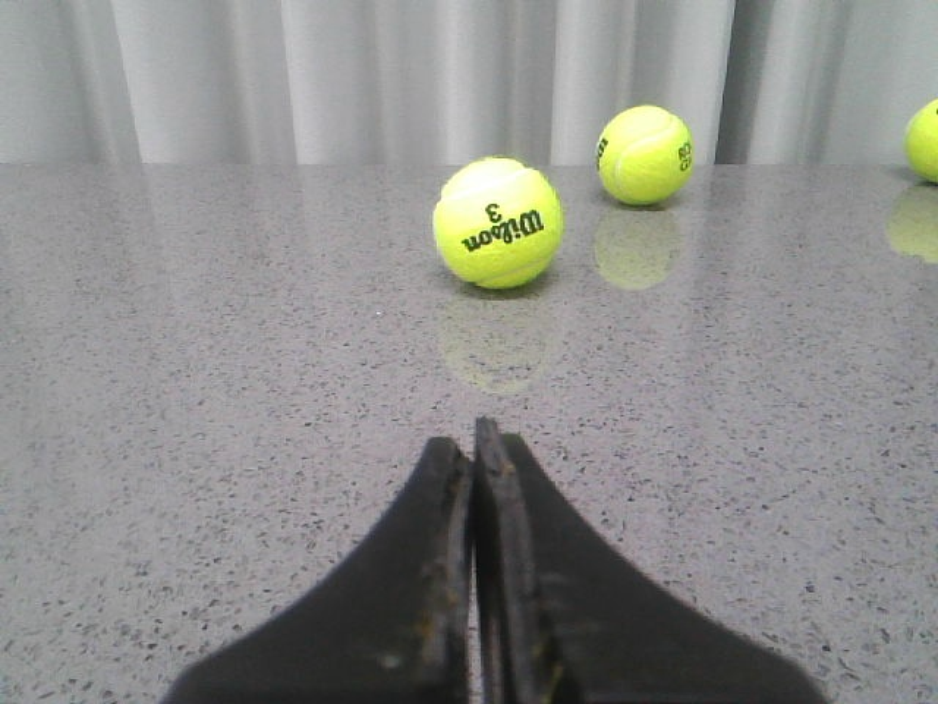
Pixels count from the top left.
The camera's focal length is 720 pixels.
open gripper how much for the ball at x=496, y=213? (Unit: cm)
6.4 centimeters

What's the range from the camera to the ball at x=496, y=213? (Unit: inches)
13.7 inches

